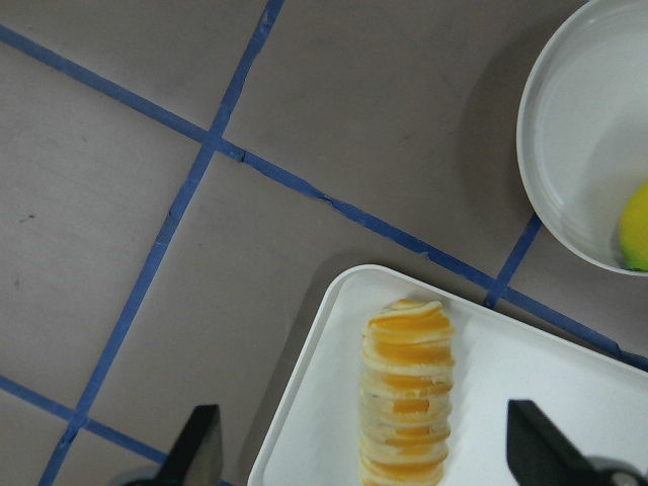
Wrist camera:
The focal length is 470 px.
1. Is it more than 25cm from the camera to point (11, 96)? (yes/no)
yes
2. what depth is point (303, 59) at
around 32.8cm
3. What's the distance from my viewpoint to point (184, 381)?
around 35.8cm
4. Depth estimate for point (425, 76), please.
around 33.0cm
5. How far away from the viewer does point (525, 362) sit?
around 35.6cm
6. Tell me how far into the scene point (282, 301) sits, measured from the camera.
around 35.0cm
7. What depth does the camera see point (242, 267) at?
around 34.7cm
